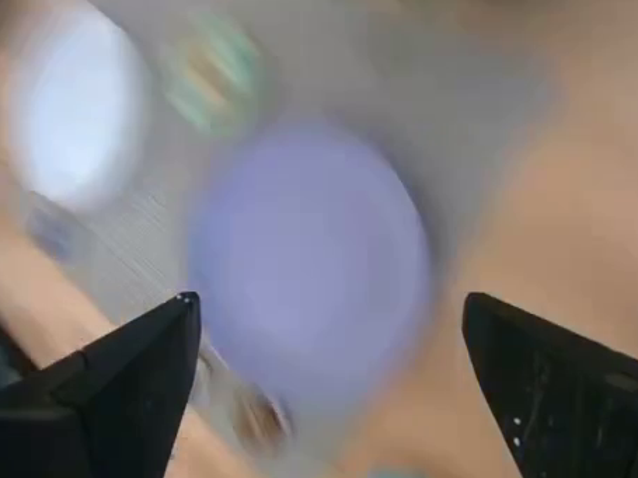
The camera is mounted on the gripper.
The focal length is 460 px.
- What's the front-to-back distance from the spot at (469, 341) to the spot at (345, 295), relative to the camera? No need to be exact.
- 0.21 meters
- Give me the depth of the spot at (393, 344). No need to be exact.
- 0.30 meters
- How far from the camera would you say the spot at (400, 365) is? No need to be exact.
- 0.31 meters
